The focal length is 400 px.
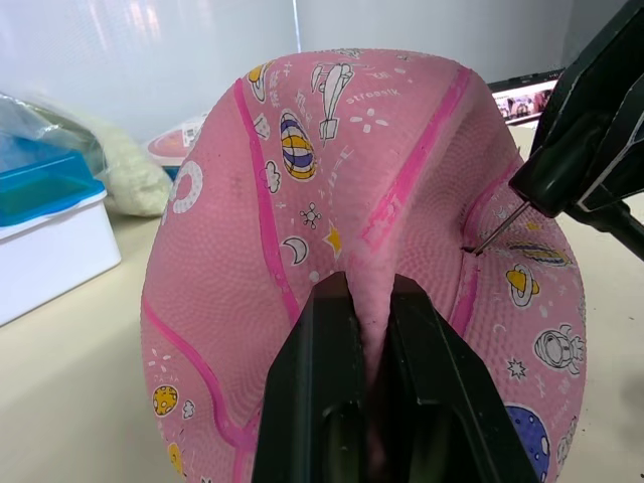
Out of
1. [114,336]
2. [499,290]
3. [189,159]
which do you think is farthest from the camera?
[114,336]

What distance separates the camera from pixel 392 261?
75mm

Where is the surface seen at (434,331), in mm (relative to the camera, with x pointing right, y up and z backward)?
(19, -16, -67)

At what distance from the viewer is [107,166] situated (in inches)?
14.06

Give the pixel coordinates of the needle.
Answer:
(498,231)

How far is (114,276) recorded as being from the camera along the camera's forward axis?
331 mm

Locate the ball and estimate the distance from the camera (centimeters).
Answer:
[302, 201], 11.3 centimeters

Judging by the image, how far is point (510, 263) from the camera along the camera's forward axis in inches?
4.60

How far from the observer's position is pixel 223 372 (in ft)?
0.392

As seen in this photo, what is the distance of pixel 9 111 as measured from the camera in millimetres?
325

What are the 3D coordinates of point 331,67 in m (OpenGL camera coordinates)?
(0.002, 0.045, -0.102)

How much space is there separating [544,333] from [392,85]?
7.5 cm

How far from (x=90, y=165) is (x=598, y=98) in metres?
0.376

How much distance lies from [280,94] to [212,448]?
10.0 centimetres

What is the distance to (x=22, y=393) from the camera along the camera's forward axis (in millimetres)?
228

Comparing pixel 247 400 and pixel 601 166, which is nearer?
pixel 601 166

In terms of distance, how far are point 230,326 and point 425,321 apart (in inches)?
2.91

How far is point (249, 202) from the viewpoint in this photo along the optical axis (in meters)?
0.125

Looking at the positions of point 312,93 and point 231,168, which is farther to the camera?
point 231,168
